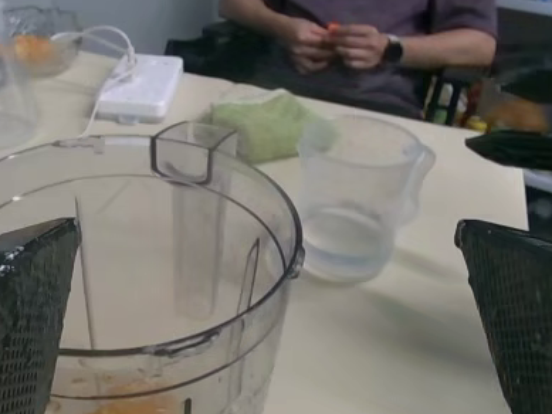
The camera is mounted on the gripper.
point 21,363 or point 256,131 farther away = point 256,131
point 202,148 or point 389,81 farther away = point 389,81
point 359,312 or point 268,185 farther away = point 359,312
estimated depth of point 388,187 (centimeters) = 44.1
